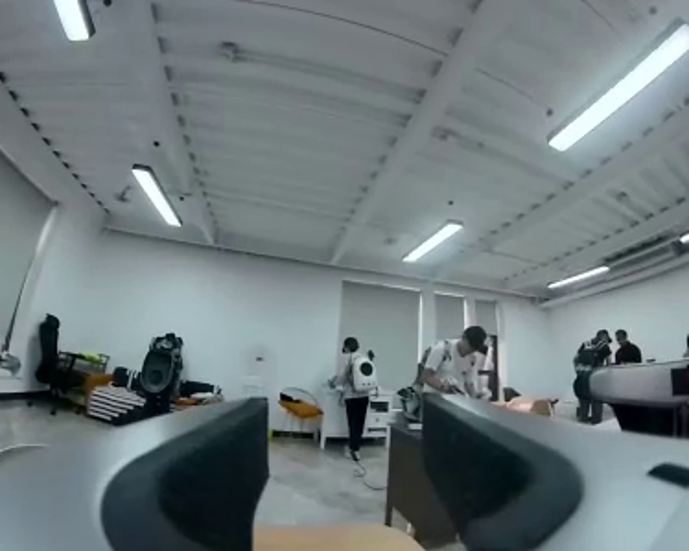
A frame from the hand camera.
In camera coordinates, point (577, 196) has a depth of 2198 mm.
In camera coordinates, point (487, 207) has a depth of 2821 mm.
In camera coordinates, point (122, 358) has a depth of 3191 mm.
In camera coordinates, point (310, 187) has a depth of 2755 mm.
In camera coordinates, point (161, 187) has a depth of 2269 mm.
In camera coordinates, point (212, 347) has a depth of 3623 mm.
